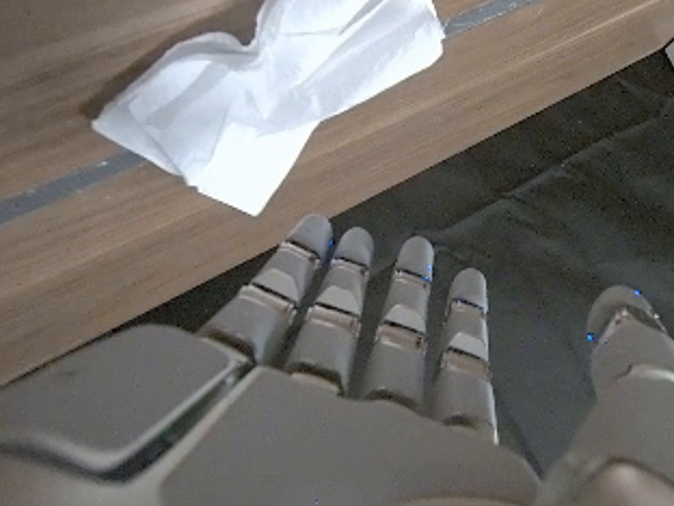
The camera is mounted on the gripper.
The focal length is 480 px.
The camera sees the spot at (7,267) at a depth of 29.9 cm.
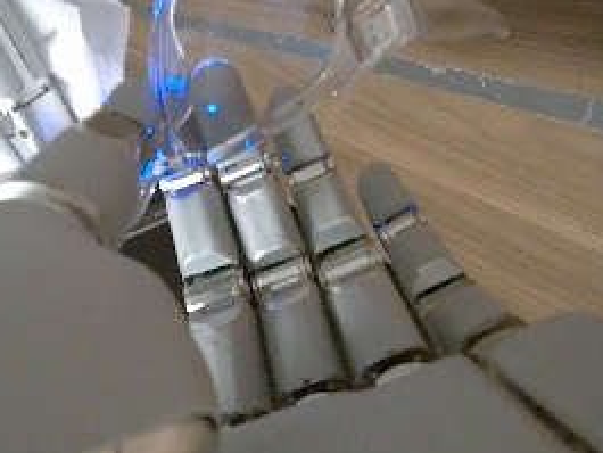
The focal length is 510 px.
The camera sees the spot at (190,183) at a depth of 13.1 cm.
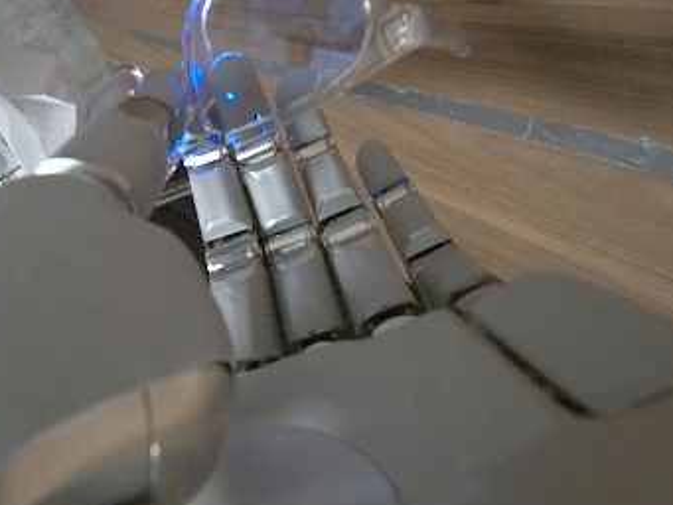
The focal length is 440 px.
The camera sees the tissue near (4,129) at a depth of 13.6 cm.
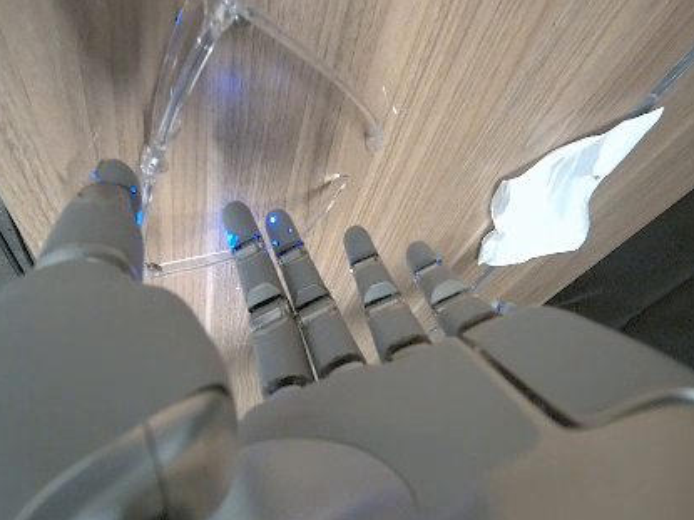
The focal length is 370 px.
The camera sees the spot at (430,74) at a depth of 23.5 cm.
